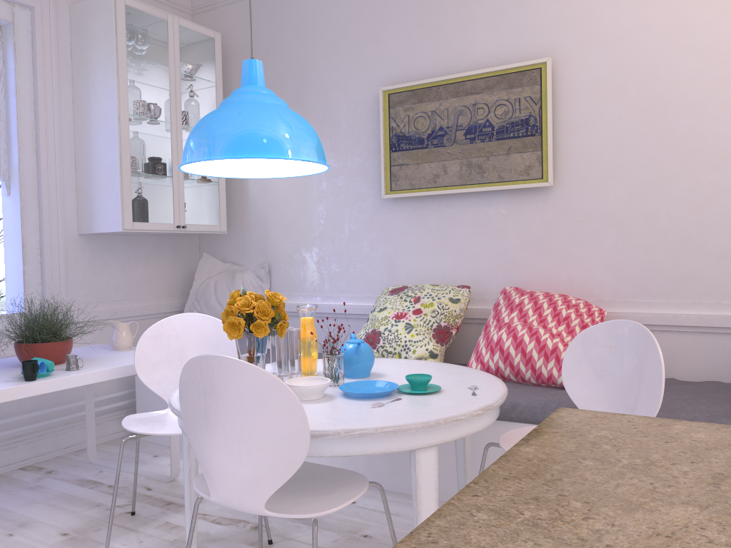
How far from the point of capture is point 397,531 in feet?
8.08

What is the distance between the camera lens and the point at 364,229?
3.77 metres

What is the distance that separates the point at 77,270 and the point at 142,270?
46 centimetres

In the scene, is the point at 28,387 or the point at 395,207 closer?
the point at 28,387

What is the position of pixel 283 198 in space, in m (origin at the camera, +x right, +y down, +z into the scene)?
(-0.53, -0.49, 4.08)

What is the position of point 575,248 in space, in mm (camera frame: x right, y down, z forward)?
(1042, -126, 3138)

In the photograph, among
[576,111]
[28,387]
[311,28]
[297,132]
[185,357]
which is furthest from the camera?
[311,28]

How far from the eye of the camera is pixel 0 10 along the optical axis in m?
3.35

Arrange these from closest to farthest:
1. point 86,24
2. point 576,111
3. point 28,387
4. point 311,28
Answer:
point 28,387, point 576,111, point 86,24, point 311,28

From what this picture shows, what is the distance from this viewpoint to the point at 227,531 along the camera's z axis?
98.4 inches

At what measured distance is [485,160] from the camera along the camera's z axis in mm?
3298

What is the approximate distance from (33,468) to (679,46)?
3.79 m

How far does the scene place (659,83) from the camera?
2914mm

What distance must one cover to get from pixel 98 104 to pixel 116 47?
1.08ft

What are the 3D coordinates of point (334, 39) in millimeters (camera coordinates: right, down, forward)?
(-188, -1419, 3831)

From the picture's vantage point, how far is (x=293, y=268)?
160 inches

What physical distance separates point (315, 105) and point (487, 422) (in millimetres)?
2597

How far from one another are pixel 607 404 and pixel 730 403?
24.8 inches

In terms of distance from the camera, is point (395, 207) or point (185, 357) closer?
point (185, 357)

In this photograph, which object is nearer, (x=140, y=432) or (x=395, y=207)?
(x=140, y=432)

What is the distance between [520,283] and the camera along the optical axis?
10.8ft

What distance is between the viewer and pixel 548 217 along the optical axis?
320 cm

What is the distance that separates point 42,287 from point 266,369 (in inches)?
69.1
